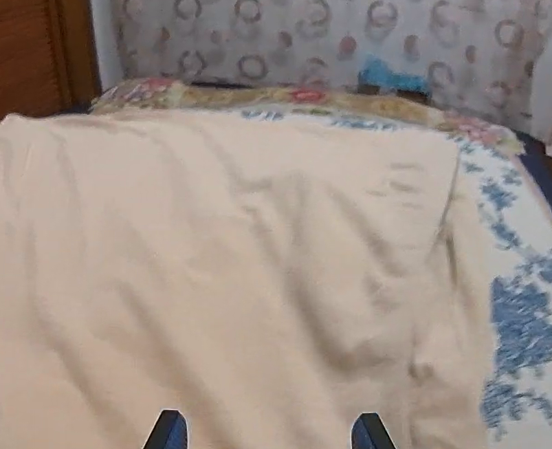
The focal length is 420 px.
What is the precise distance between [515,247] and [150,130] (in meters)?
0.32

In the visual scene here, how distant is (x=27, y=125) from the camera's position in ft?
1.45

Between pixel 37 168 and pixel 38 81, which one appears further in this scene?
pixel 38 81

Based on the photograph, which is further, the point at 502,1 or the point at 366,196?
the point at 502,1

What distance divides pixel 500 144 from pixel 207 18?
1.56 metres

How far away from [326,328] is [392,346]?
0.100ft

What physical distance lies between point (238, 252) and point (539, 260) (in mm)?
187

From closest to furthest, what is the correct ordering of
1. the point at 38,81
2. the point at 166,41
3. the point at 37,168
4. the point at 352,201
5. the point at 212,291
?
1. the point at 212,291
2. the point at 352,201
3. the point at 37,168
4. the point at 38,81
5. the point at 166,41

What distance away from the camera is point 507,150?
3.815 feet

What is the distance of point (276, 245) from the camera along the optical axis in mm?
230

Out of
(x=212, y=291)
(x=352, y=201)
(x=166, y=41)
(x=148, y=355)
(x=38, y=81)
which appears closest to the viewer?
(x=148, y=355)

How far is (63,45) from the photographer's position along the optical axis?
1.26 metres

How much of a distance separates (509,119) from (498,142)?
0.88 metres

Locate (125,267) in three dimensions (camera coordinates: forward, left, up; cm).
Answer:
(21.8, 8.1, -2.1)

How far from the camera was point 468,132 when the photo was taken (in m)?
1.25

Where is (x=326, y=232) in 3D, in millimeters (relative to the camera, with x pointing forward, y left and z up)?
(213, -25, -4)

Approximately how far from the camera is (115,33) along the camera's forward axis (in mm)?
2140

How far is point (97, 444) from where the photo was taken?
0.12m

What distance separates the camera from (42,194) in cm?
29.4

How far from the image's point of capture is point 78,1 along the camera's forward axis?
6.172 feet

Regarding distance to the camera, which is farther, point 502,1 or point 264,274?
point 502,1

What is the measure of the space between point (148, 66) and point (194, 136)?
214.2 centimetres

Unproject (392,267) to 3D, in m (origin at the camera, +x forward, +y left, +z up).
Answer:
(0.185, -0.053, -0.018)
